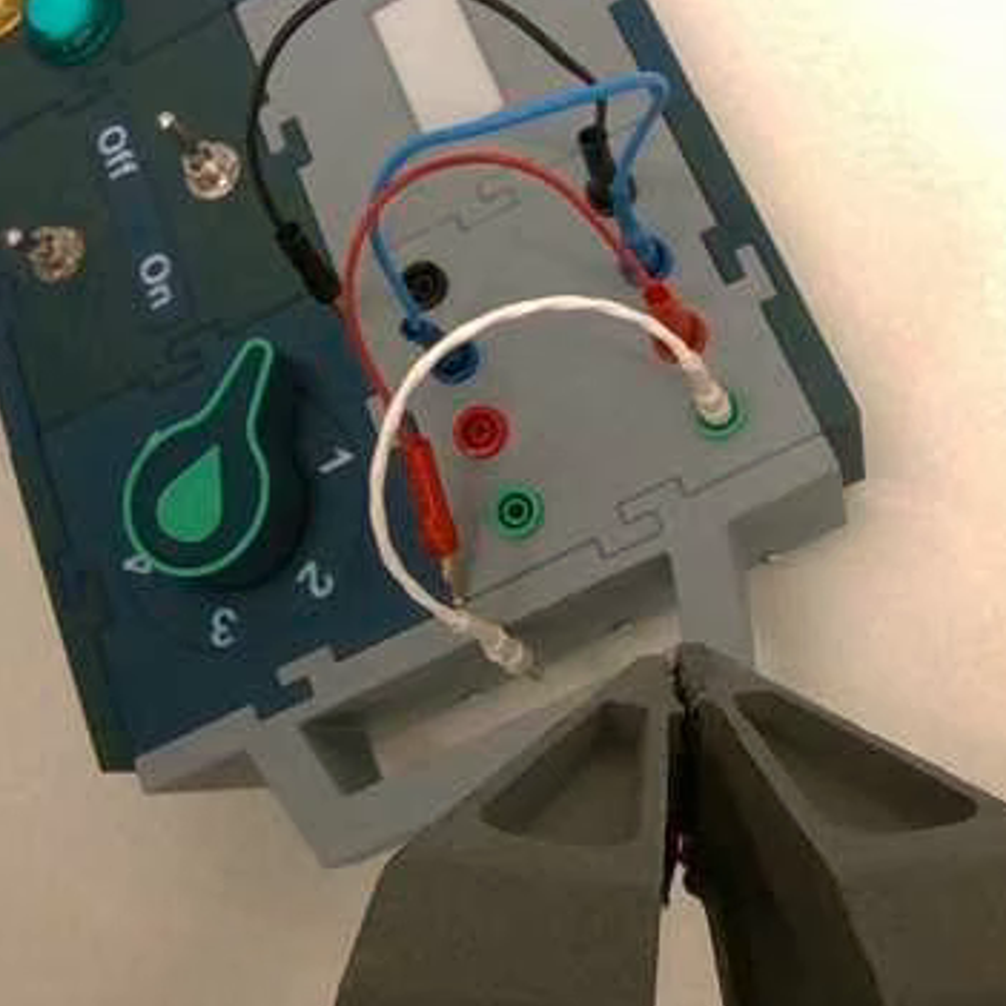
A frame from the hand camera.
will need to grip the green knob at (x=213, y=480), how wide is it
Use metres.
0.052 m
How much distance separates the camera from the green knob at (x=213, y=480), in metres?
0.312 m
